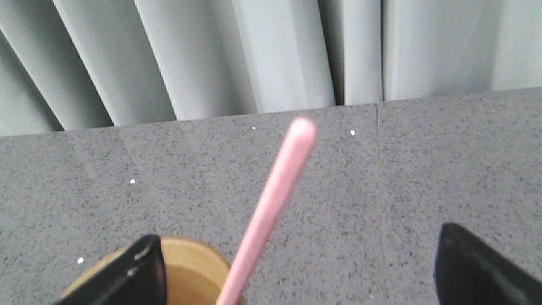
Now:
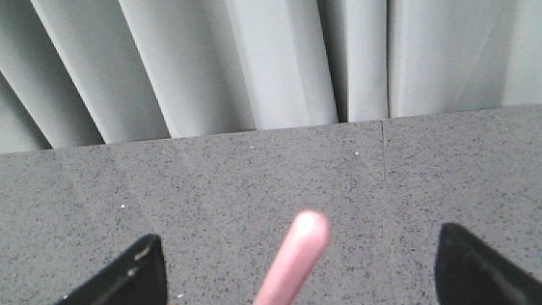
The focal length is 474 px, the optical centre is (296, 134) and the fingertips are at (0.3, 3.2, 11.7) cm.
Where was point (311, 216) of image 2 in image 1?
[304, 122]
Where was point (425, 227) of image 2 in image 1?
[414, 197]
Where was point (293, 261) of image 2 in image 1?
[286, 164]
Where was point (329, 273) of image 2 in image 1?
[325, 237]
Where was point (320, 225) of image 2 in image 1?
[311, 127]
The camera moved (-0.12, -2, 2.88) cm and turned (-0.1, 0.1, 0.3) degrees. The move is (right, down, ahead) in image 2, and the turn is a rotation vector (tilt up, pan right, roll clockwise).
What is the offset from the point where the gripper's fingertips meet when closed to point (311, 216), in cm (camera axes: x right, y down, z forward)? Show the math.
In image 1: (304, 122)
Lens distortion: small
Corrected for the turn = (304, 122) rotated by (0.1, -0.1, -0.3) degrees = (303, 121)
Disparity in y = 121 − 216 = -95 px
Pixels from centre = 121 − 134 = -13 px
Depth = (focal length × move down − pixels from centre × move ahead) ÷ disparity = (474 × (-2) − (-13) × 2.88) ÷ (-95) = (-948 − (-37.44)) ÷ (-95) = -910.56 ÷ (-95) = 9.6 cm
Right of the camera = (x − centre x) × depth ÷ focal length = (311 − 296) × 9.6 ÷ 474 = 0.3 cm
Down from the camera = (y − centre y) × depth ÷ focal length = (216 − 134) × 9.6 ÷ 474 = 1.7 cm
From the fingertips = (right, down, depth) − fingertips = (0.3, 1.7, 9.6) − (0.3, 3.2, 11.7) = (0.0, -1.5, -2.1) cm
Between the fingers? no
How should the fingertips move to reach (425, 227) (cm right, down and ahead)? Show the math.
In image 1: (414, 197)
Lens distortion: small
Corrected for the turn = (414, 197) rotated by (0.1, -0.1, -0.3) degrees = (413, 196)
Disparity in y = 196 − 227 = -31 px
Pixels from centre = 196 − 134 = 62 px
Depth = (focal length × move down − pixels from centre × move ahead) ÷ disparity = (474 × (-2) − 62 × 2.88) ÷ (-31) = (-948 − 178.56) ÷ (-31) = -1126.56 ÷ (-31) = 36.3 cm
Right of the camera = (x − centre x) × depth ÷ focal length = (425 − 296) × 36.3 ÷ 474 = 9.9 cm
Down from the camera = (y − centre y) × depth ÷ focal length = (227 − 134) × 36.3 ÷ 474 = 7.1 cm
From the fingertips = (right, down, depth) − fingertips = (9.9, 7.1, 36.3) − (0.3, 3.2, 11.7) = (9.6, 3.9, 24.6) cm
Between the fingers? no
